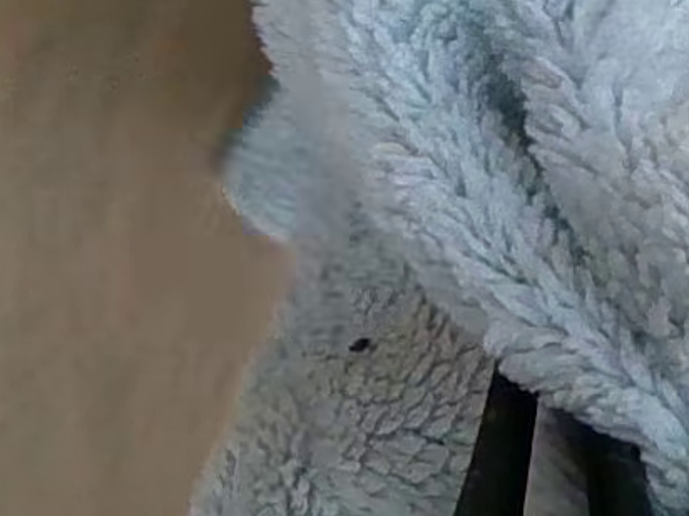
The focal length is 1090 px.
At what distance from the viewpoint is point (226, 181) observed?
0.779 ft

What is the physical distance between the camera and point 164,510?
0.26 metres

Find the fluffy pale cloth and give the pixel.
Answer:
[646, 114]

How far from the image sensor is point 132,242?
0.24m

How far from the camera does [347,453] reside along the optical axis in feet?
0.44

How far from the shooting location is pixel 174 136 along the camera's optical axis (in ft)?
0.77

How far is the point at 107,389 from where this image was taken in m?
0.25

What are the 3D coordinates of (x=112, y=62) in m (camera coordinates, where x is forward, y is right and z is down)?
(0.226, -0.043, -0.038)

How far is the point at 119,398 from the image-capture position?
9.84 inches

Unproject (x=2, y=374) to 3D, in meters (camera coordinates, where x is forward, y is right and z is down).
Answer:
(0.242, -0.068, 0.024)

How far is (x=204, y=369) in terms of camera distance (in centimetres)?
25.3
